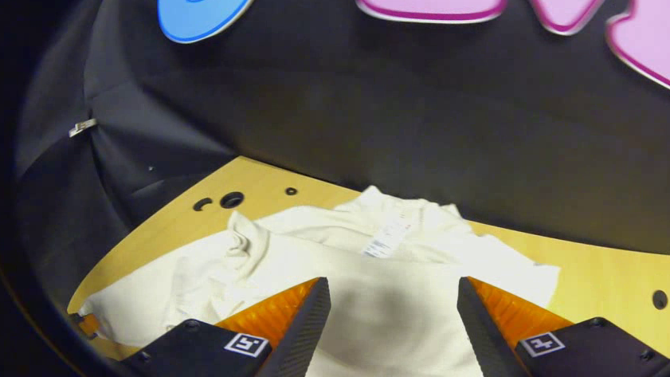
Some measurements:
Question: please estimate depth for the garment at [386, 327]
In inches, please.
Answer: Roughly 9.8 inches from the viewpoint.

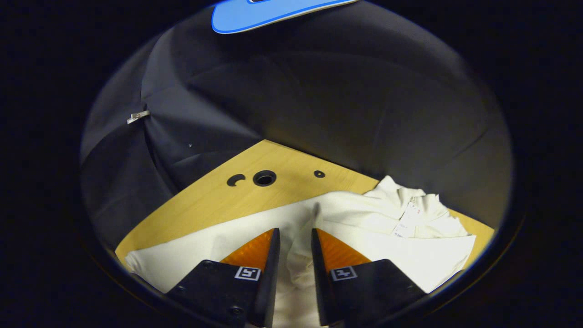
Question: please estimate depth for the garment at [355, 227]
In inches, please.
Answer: Roughly 7.5 inches from the viewpoint.

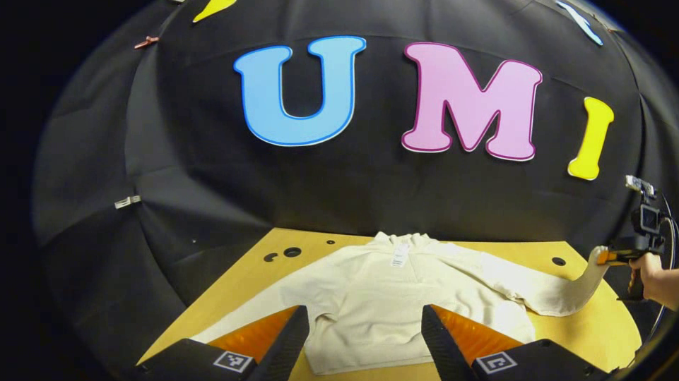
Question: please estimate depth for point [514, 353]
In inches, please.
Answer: Roughly 1.9 inches from the viewpoint.

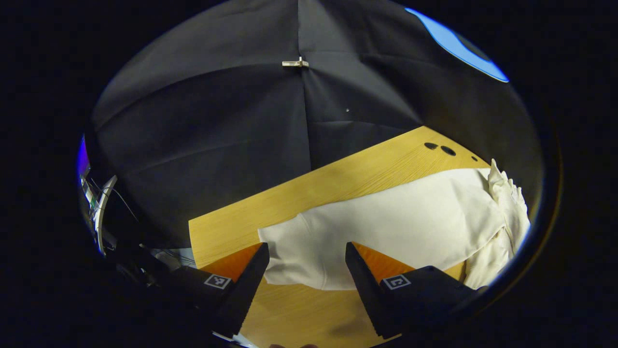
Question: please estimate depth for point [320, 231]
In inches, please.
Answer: Roughly 6.8 inches from the viewpoint.

